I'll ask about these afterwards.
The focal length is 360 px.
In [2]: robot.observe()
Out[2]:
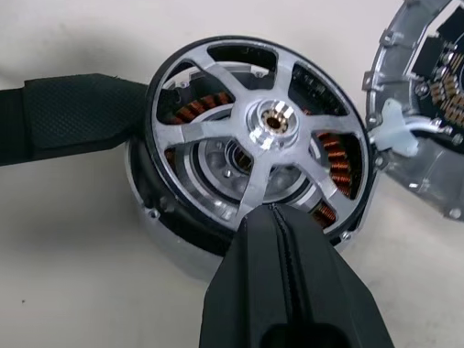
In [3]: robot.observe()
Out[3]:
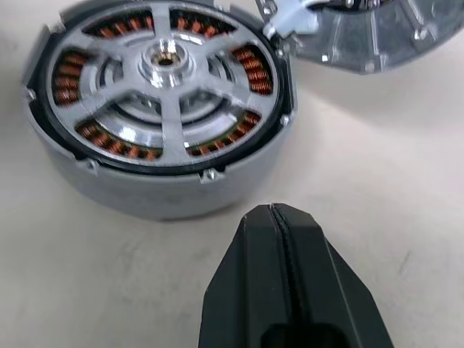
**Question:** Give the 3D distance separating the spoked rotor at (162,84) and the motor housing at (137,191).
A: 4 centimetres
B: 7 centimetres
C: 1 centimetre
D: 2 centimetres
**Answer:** A

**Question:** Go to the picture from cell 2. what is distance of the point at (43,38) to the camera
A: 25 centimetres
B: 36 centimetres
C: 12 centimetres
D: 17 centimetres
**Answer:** D

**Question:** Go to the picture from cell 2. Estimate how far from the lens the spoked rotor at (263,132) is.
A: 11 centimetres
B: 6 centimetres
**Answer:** A

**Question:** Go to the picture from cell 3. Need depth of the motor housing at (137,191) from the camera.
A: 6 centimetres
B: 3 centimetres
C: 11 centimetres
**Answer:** C

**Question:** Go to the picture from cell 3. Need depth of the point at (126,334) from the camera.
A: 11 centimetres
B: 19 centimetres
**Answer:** A

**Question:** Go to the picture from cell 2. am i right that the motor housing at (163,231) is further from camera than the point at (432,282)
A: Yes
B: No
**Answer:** B

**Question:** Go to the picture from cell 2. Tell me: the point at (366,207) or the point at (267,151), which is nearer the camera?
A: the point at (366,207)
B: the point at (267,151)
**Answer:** B

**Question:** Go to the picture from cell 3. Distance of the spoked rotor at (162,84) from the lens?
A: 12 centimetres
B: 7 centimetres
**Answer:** A

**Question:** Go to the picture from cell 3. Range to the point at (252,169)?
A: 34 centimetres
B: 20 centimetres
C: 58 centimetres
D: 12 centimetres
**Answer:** D

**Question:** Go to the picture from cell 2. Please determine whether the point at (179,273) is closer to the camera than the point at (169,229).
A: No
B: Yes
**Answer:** A

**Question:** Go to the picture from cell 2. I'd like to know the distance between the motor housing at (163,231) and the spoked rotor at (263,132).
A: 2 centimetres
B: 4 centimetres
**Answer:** B

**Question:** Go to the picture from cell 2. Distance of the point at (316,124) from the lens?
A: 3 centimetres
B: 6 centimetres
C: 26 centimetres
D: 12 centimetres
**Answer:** D

